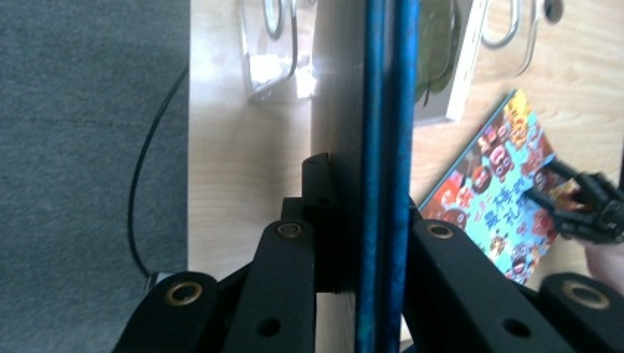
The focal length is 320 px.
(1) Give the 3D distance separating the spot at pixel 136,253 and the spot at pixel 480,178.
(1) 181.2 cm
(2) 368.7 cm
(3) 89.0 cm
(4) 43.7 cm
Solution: (3)
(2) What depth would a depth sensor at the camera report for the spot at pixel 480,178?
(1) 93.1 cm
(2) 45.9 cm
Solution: (2)
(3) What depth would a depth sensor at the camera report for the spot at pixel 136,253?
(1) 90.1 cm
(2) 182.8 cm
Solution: (1)
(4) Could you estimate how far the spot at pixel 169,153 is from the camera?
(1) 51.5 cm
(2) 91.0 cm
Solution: (2)
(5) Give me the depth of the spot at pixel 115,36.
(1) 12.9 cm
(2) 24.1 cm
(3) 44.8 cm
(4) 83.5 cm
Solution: (4)
